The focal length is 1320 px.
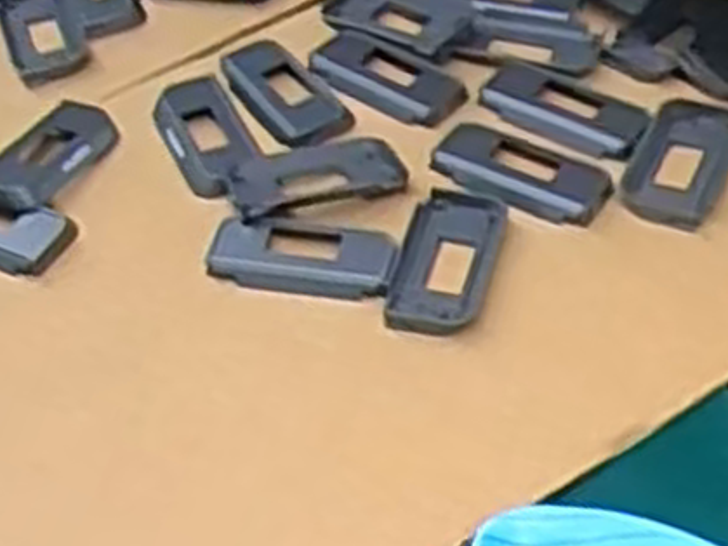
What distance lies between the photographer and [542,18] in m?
0.636

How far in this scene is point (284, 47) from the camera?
0.623m

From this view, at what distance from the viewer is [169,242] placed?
54.0 centimetres

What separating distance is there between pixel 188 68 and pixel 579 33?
18.3 centimetres

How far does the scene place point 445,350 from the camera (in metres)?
0.501

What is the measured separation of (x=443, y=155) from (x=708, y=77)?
0.430 feet

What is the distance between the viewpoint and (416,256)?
0.531 metres

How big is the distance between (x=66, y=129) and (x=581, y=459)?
0.899ft

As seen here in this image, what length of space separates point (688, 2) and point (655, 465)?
273 millimetres

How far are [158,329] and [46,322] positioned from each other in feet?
0.148

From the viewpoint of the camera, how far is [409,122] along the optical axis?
1.930 ft

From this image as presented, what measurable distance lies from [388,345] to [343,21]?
0.663ft

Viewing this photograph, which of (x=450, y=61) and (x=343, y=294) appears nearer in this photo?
(x=343, y=294)

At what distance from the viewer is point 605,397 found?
1.585 feet

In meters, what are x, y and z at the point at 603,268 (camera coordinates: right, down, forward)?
(0.094, -0.002, 0.528)

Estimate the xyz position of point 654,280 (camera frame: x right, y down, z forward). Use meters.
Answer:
(0.113, 0.003, 0.523)

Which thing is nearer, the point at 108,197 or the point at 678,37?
the point at 108,197

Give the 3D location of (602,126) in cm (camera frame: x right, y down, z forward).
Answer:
(10.3, -6.3, 58.2)

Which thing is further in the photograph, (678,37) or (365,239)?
(678,37)

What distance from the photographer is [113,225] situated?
0.551 metres

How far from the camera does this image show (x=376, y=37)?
0.630 meters
